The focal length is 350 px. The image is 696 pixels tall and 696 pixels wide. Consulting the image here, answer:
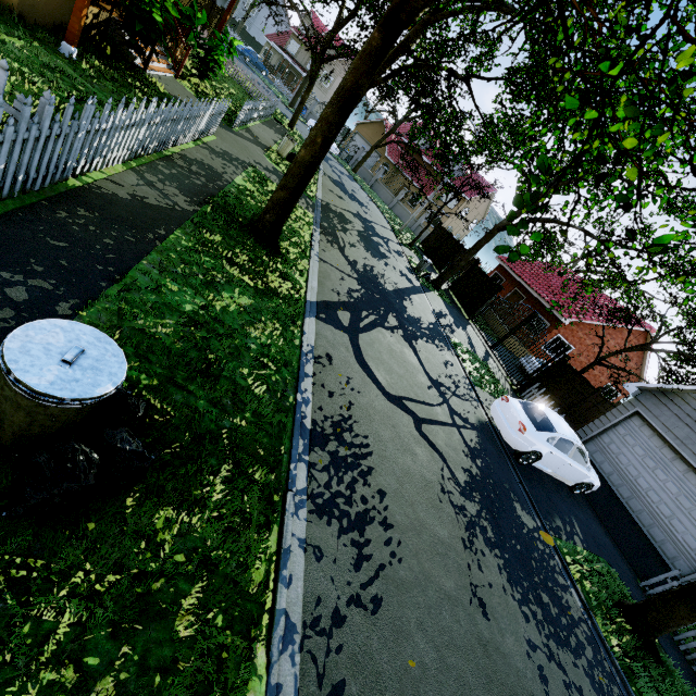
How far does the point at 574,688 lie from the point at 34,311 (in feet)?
27.7

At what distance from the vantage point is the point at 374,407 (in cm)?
671

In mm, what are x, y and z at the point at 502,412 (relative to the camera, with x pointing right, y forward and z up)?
(4547, 10211, -1899)

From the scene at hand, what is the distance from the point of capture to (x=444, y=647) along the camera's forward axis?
13.3 ft

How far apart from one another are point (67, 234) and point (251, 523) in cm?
410

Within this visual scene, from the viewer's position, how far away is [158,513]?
9.58 ft

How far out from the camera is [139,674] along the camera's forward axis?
226 cm

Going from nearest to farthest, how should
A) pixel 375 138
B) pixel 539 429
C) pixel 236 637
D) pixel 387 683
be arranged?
pixel 236 637 → pixel 387 683 → pixel 539 429 → pixel 375 138

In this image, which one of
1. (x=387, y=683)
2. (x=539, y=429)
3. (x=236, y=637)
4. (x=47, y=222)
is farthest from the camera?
(x=539, y=429)

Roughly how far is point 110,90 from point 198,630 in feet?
34.6

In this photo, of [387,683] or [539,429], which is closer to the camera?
[387,683]

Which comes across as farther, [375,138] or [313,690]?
[375,138]

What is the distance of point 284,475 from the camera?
411cm

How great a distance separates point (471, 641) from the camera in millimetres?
4371

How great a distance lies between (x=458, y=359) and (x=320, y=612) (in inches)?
449

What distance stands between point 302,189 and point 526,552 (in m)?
8.86

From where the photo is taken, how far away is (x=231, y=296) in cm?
580

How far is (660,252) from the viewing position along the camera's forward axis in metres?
2.43

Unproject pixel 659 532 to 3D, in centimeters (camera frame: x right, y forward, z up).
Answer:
(1003, 1120, -593)

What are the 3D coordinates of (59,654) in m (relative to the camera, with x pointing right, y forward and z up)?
(-1.72, 2.08, -1.83)

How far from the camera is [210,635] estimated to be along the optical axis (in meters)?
2.67

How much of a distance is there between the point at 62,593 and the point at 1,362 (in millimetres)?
1506

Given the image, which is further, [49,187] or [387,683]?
[49,187]
